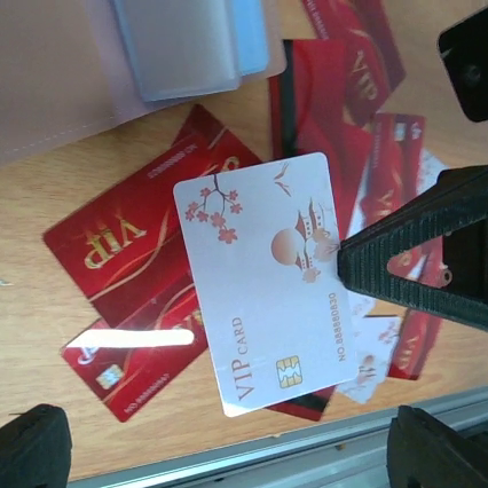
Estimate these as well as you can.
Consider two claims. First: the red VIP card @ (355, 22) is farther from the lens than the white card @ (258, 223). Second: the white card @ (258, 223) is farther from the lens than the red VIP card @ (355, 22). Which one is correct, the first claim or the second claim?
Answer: The first claim
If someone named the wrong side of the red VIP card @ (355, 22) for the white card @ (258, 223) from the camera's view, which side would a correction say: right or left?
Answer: Left
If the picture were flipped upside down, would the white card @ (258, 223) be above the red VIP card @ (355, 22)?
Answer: Yes
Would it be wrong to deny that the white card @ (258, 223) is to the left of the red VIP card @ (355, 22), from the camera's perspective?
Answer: Yes
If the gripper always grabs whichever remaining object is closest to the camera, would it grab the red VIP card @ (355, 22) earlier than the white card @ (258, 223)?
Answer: No
